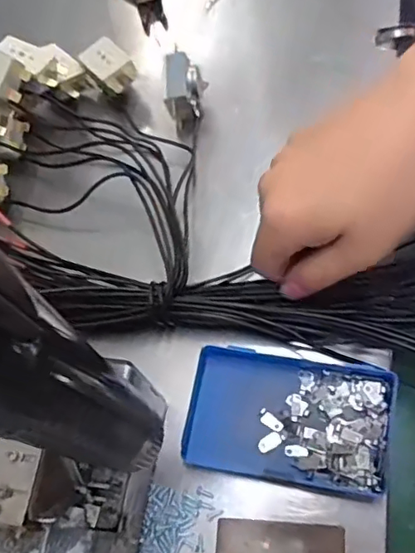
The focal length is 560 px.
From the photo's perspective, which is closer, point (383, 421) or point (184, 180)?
point (383, 421)

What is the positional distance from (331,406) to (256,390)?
0.044 m

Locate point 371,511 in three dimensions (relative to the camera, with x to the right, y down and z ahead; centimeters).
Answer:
(8.8, 12.7, 28.3)

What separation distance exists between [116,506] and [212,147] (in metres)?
0.290

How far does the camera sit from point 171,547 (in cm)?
29.3

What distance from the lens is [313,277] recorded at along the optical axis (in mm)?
303

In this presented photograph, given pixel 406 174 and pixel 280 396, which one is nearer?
pixel 406 174

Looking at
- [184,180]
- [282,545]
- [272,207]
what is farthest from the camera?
[184,180]

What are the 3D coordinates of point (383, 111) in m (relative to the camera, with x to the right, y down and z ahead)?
(0.086, -0.079, 0.279)

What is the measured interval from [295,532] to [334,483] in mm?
36

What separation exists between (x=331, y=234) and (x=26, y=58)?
0.264 m

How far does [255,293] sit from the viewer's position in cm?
33.8

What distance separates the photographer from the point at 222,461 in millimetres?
308

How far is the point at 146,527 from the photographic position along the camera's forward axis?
0.299m

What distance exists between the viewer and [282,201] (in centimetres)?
29.2

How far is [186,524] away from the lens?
296mm

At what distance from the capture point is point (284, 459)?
0.303 m

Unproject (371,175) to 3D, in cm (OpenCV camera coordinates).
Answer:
(8.1, -4.8, 27.6)

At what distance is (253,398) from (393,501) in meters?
0.102

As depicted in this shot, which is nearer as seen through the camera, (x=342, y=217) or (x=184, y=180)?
(x=342, y=217)

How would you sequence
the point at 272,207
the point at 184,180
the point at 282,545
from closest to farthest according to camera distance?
the point at 282,545, the point at 272,207, the point at 184,180

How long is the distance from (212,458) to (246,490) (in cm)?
2.6

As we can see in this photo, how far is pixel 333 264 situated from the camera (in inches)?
11.43
